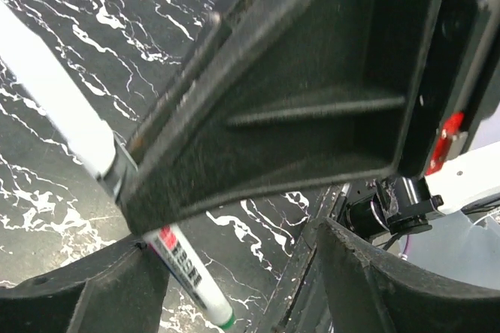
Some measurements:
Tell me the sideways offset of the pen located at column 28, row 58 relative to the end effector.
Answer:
4.0cm left
